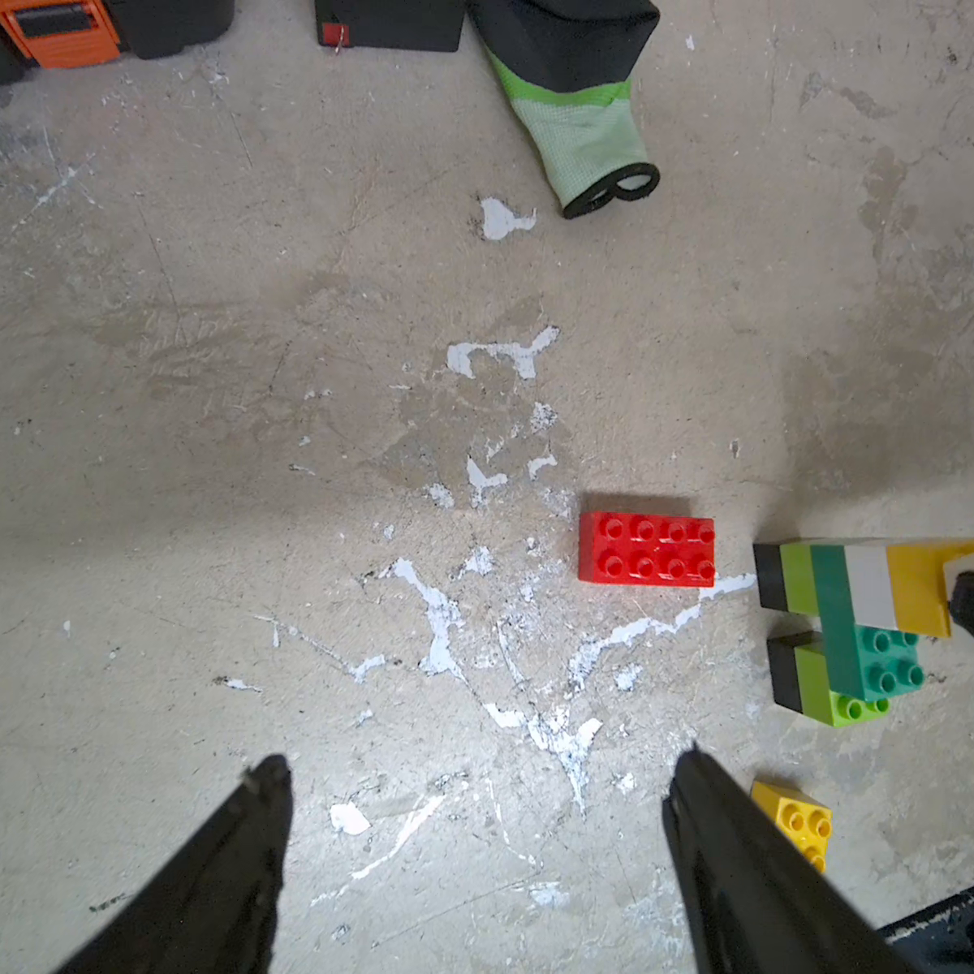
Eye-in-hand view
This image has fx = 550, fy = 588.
(1) Suppose the gripper grabbed at its current spot and missed the yellow brick at (919, 559); from the camera's view, was the yellow brick at (919, 559) to the left or right of the miss?
Solution: right
(2) With respect to the yellow brick at (919, 559), does a rightward slide of the gripper in the camera image move it toward it or away from it?
Solution: toward it
(3) Would shoving the red lego brick at (638, 549) rightward bring it closer to the middle of the picture?
Solution: no
(4) If a wipe transition reveals the image starting from the right edge, is the gripper revealed after or before the red lego brick at (638, 549)?
Solution: after
